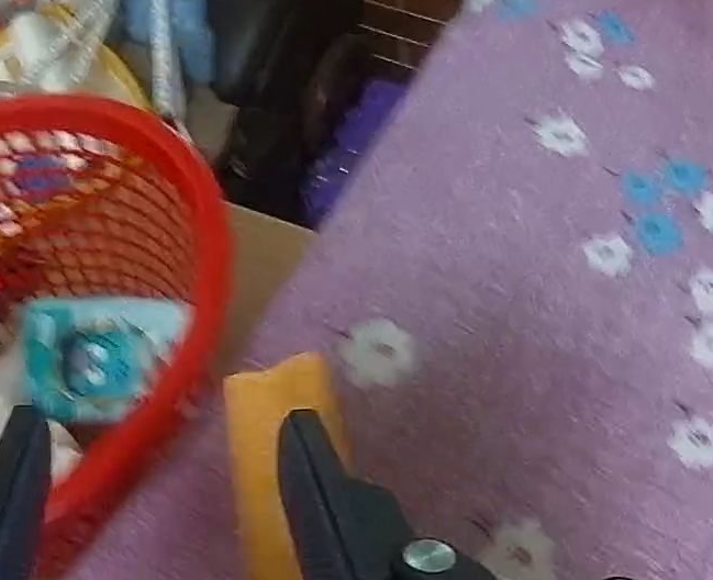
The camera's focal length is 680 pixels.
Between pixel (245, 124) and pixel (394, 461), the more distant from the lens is pixel (245, 124).
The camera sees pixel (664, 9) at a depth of 35.3 cm.
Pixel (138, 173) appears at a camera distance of 26.3 cm.
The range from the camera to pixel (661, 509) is 18.7 cm.
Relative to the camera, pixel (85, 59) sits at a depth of 69.4 cm.
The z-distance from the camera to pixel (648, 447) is 20.0 cm.
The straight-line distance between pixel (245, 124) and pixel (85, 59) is 21.6 cm.
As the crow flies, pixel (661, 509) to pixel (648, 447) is 2.1 cm.
